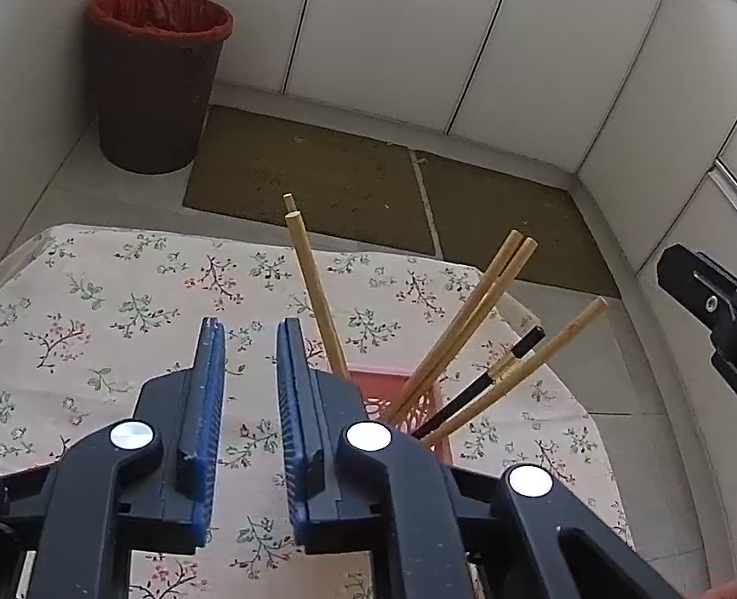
Please report the distance between the lens and the point at column 352, row 268. Roughly is fine. Say it as you would aloud.
Answer:
fifty-two centimetres
Tell me how far into the scene the point at column 239, row 339 sits, measured from the camera. Roughly is fine. Say it as you would aloud.
Answer:
forty-three centimetres
How far does the point at column 435, row 202 lie from the point of view of this shot? Roughly is fine. Say it as you would aloud.
Answer:
one hundred sixteen centimetres
Is the point at column 14, row 431 more than 60 centimetres from where the picture was taken? (Y/N)
Answer:
N
What's the as-the-crow-flies distance from the point at column 435, row 202 to the point at column 382, row 509? Roughly is fine. Say it as you would aloud.
Answer:
one hundred twelve centimetres
Estimate the distance between the camera and the point at column 499, row 147. Roughly is fine. Say it as you would aloud.
Answer:
one hundred twenty-seven centimetres
What is the depth value of the point at column 44, row 396? Roughly is fine. Say it as you would aloud.
Answer:
thirty-four centimetres
Q: distance between the point at column 239, row 339 and the point at column 352, row 268? Roughly is fine. Say it as you would aloud.
Answer:
fourteen centimetres
